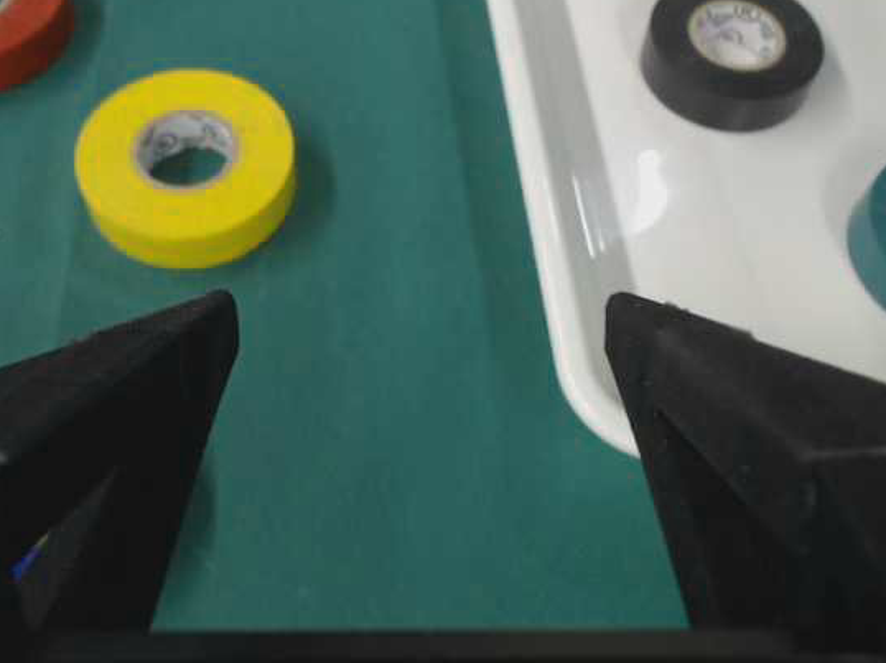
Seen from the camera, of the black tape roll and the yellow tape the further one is the black tape roll.
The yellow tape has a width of 0.072 meters.
